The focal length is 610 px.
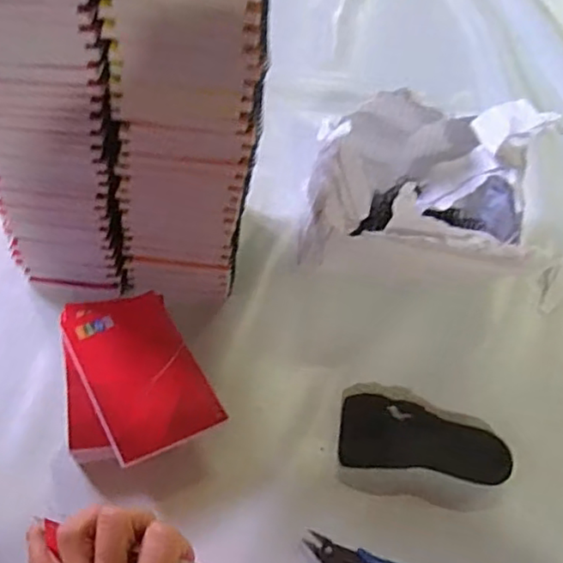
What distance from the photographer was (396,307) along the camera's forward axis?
563mm

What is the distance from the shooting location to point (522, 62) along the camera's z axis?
2.677ft

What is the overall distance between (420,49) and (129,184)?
536mm

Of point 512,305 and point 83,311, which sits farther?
point 512,305

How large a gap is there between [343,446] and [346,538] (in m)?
0.069

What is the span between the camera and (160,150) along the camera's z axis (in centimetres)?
41.6

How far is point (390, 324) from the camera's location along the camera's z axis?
0.550m

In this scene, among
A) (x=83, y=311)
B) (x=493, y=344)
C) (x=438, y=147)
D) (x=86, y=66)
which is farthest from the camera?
(x=438, y=147)

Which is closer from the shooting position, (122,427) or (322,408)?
(122,427)

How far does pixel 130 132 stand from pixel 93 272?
0.148 m

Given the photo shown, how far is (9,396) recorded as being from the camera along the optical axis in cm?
43.9

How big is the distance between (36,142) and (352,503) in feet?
1.102

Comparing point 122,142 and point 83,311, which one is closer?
point 122,142

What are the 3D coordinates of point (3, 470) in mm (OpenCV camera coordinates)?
(-199, 135, 401)

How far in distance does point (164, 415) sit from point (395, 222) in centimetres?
21.9

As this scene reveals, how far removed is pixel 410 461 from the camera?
455mm

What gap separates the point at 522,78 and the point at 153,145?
55.1 cm

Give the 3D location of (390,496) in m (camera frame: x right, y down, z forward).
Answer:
(0.076, 0.155, 0.438)

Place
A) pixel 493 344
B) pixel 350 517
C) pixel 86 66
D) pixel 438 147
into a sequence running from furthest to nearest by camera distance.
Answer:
pixel 438 147 > pixel 493 344 > pixel 350 517 > pixel 86 66

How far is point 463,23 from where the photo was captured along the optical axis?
0.859 m

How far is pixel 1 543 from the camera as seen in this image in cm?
36.9

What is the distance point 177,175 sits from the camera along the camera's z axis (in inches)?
17.10

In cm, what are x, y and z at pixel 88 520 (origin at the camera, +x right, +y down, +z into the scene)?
(-10.2, 12.7, 30.1)
